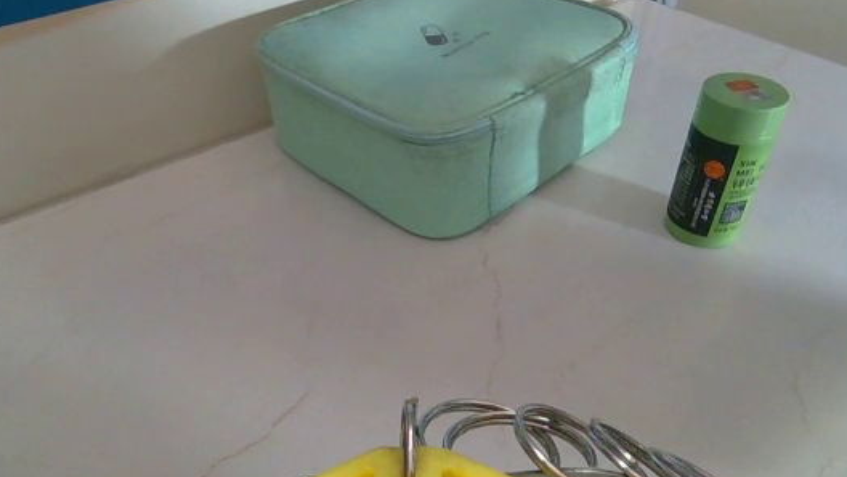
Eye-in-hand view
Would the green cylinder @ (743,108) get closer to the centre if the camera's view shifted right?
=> yes
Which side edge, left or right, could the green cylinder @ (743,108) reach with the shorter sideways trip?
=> right
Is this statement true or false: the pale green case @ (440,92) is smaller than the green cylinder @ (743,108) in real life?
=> false
